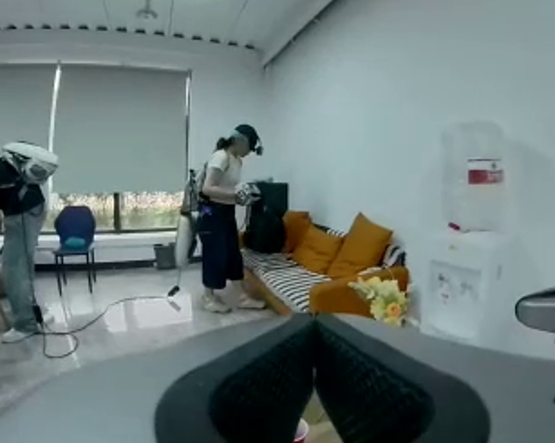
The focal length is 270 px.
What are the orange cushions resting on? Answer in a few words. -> On the sofa
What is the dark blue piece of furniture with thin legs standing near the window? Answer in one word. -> Chair
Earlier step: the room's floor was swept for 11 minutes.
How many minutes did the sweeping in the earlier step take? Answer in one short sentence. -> The sweeping took 11 minutes.
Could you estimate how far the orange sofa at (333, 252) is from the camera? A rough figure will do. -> About 2.1m from the camera.
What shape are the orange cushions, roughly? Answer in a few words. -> Roughly square
